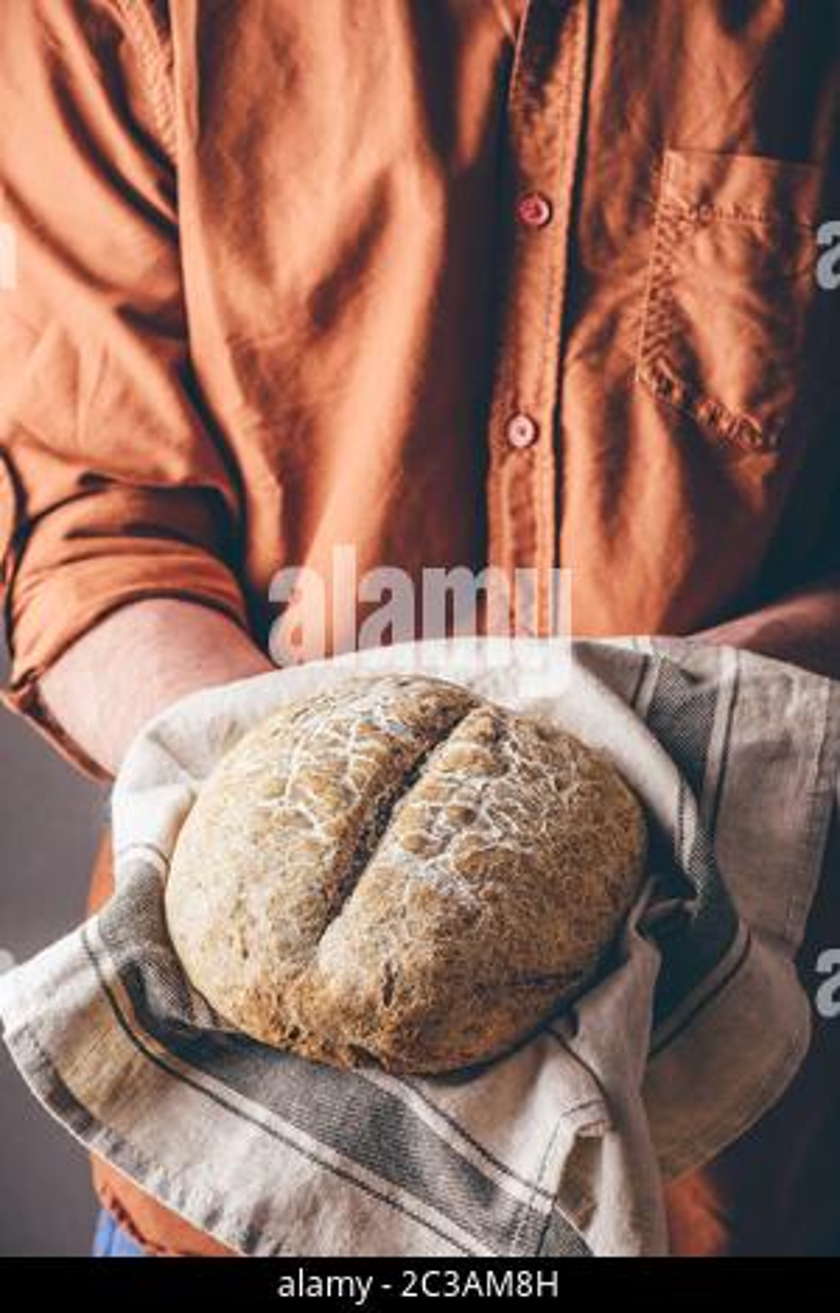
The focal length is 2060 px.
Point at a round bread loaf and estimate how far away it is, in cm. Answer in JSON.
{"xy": [401, 877], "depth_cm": 86.4}
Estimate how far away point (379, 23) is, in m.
1.096
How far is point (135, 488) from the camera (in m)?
1.180
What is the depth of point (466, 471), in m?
1.169
